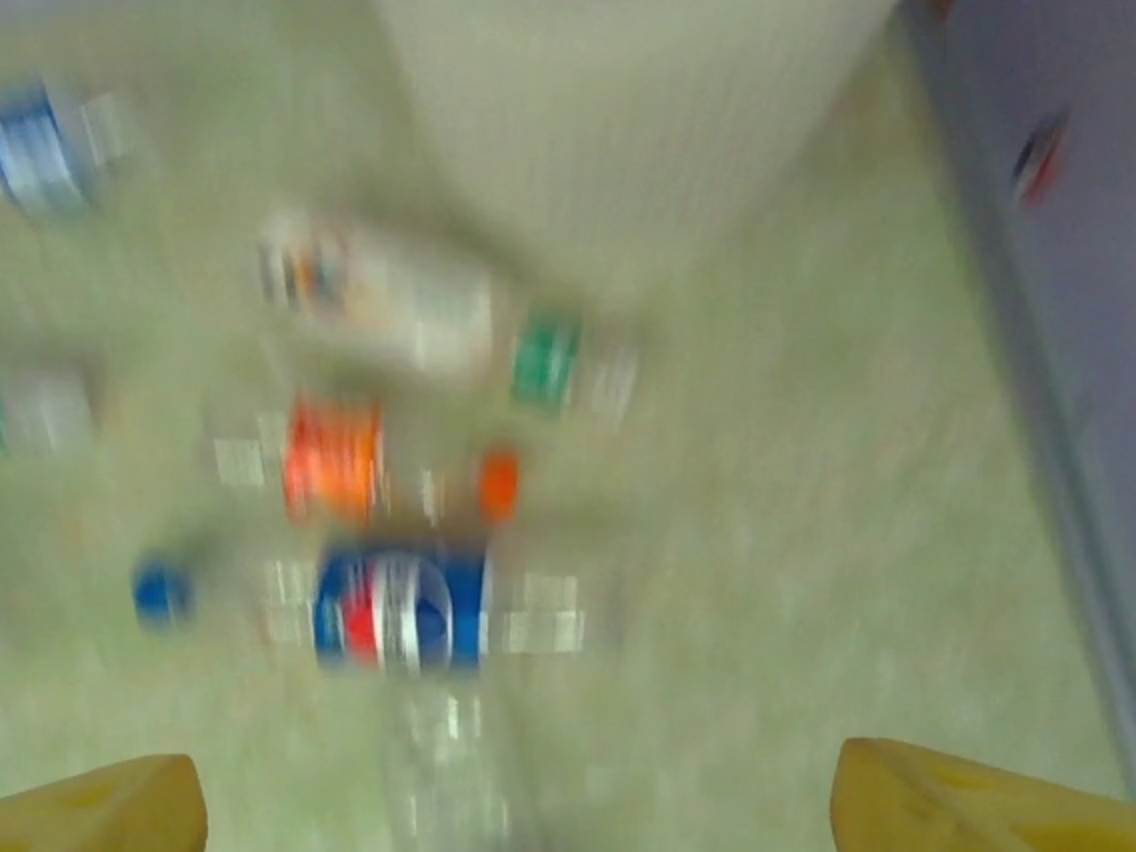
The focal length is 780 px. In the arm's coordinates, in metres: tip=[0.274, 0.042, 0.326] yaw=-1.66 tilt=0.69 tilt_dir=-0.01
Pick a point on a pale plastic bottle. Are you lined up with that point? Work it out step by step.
Pale plastic bottle: pixel (405, 305)
Where the gripper would land if lowered straight down: (558, 704)
Error right in the image ≈ -0.066 m
Error up in the image ≈ 0.190 m
Image right, in the arm's axes = (cos(yaw), sin(yaw)) = (cos(-1.66), sin(-1.66)) = (-0.089, -0.996)
Image up, in the arm's axes = (-sin(yaw), cos(yaw)) = (0.996, -0.089)
Move = error right × image right + error up × image up = -0.066 × (-0.089, -0.996) + 0.190 × (0.996, -0.089) = (0.195, 0.049) m
Goal = tip + move = (0.274, 0.042) + (0.195, 0.049) = (0.469, 0.091) m
Distance to move = √(0.195² + 0.049²) = 0.201 m
Lined up (within 0.02 m)? 0.201 ≥ 0.02, so no
